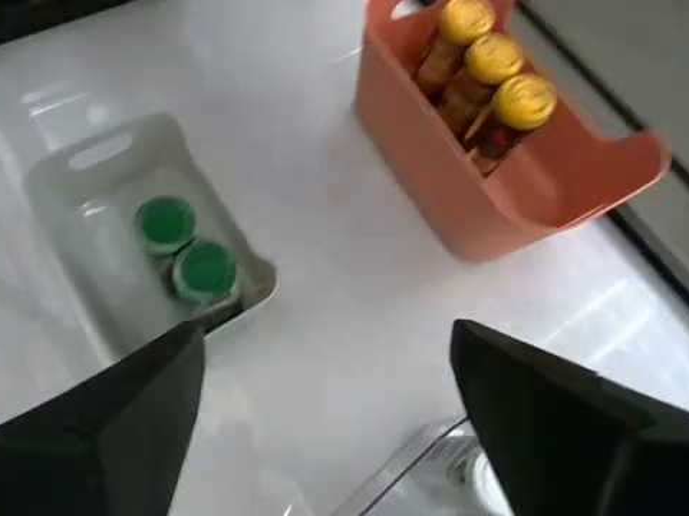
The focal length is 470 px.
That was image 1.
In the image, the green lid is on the left.
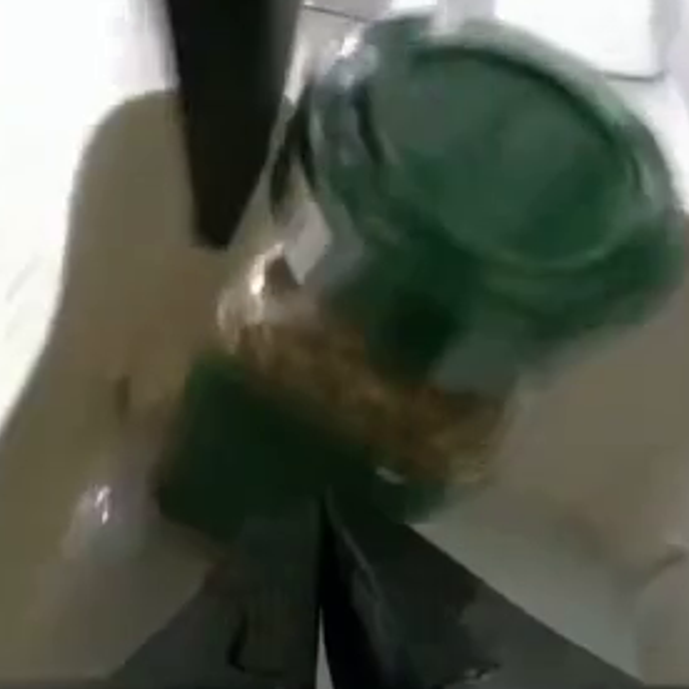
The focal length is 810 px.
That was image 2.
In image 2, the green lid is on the right.
